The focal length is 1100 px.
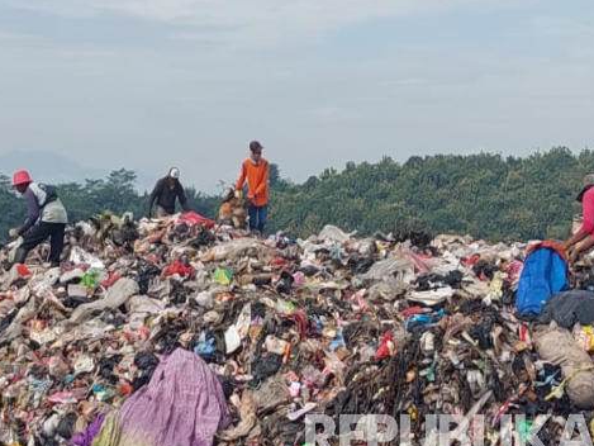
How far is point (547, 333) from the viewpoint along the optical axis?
7.98 meters

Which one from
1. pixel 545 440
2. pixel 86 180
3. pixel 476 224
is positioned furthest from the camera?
pixel 86 180

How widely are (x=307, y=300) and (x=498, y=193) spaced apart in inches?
829

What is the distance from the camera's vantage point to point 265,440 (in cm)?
733

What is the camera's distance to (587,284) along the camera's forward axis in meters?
9.52

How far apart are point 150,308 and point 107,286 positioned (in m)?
0.90

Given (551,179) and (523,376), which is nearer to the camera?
(523,376)

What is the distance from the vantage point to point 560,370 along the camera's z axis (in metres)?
7.58

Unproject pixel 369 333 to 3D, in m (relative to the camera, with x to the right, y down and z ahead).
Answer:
(0.56, 0.86, 8.57)

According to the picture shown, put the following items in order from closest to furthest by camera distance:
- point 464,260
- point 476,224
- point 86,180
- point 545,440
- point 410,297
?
1. point 545,440
2. point 410,297
3. point 464,260
4. point 476,224
5. point 86,180

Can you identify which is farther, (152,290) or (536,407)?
(152,290)

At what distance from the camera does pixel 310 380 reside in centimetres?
794

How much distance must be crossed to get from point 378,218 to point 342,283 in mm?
19198

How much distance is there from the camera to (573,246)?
8.89 m

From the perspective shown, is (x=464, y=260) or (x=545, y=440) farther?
(x=464, y=260)

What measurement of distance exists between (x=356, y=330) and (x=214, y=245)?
302cm

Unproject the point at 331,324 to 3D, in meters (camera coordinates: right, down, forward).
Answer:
(0.28, 0.82, 8.86)

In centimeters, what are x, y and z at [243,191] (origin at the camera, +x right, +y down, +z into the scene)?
(-63, -37, 1307)

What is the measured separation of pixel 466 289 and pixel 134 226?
166 inches

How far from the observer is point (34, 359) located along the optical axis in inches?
356

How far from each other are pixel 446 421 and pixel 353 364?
108 cm

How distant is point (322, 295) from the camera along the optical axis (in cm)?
964

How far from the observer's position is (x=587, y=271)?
32.0ft
